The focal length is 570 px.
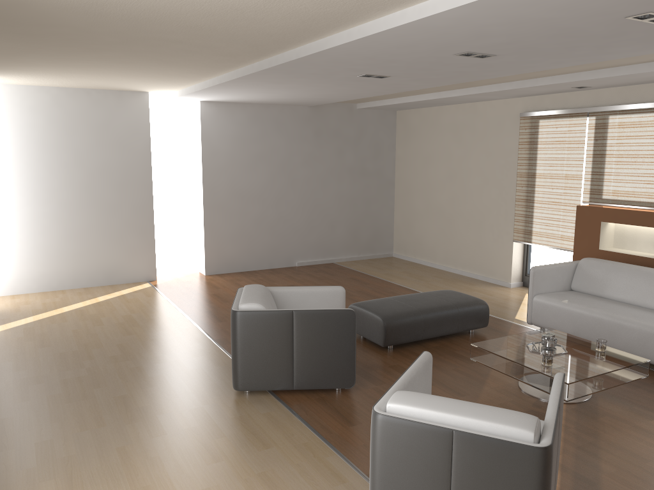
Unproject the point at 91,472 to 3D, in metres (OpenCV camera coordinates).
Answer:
(-1.33, 1.28, 3.18)

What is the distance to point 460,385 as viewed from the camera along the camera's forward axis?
173 inches

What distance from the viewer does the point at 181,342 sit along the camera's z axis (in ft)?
17.6

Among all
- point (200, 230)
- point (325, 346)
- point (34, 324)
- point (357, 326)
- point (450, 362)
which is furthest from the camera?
point (200, 230)

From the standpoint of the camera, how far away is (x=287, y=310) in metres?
4.09

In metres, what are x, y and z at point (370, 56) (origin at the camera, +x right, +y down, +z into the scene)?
(0.33, -1.43, 4.31)

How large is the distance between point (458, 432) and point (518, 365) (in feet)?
6.36

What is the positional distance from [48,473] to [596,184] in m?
5.98

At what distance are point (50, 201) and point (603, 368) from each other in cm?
651

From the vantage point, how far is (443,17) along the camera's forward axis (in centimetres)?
308

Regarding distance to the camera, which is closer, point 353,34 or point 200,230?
point 353,34

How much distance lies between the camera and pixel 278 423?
149 inches

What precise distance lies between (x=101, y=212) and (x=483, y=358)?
5.42 meters

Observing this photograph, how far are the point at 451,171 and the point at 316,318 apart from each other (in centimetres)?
510

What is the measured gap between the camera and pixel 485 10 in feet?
9.59

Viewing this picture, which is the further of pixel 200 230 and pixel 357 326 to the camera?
pixel 200 230

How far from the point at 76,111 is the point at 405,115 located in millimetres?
5015

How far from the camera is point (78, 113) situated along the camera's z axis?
7231 millimetres

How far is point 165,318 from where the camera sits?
20.2ft

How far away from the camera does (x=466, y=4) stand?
2802mm

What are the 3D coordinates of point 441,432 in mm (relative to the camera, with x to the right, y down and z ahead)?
(474, 778, 2343)

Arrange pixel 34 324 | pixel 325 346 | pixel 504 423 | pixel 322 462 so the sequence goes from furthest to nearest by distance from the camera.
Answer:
pixel 34 324 > pixel 325 346 > pixel 322 462 > pixel 504 423
